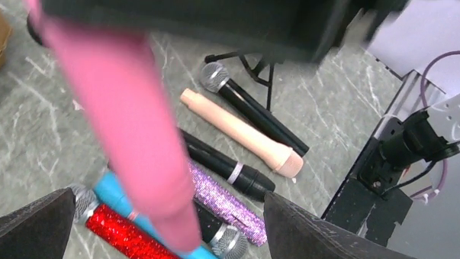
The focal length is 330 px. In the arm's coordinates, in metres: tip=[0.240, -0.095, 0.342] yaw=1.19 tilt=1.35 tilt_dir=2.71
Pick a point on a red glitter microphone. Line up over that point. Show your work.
Red glitter microphone: pixel (107, 224)
Spot straight below the gripper: (168, 198)
Error right in the image ≈ -0.027 m
Error up in the image ≈ 0.065 m, ignoring height (the point only appears below the landing spot because of the viewpoint)
Image right, in the arm's axes = (cos(yaw), sin(yaw)) = (cos(1.19), sin(1.19)) = (0.372, 0.928)
Image up, in the arm's axes = (-sin(yaw), cos(yaw)) = (-0.928, 0.372)
Move = error right × image right + error up × image up = -0.027 × (0.372, 0.928) + 0.065 × (-0.928, 0.372) = (-0.070, -0.001) m
Goal = tip + move = (0.240, -0.095) + (-0.070, -0.001) = (0.170, -0.096) m
Distance to move = √((-0.070)² + (-0.001)²) = 0.070 m
Lined up to begin with (within 0.02 m)? 0.070 ≥ 0.02, so no
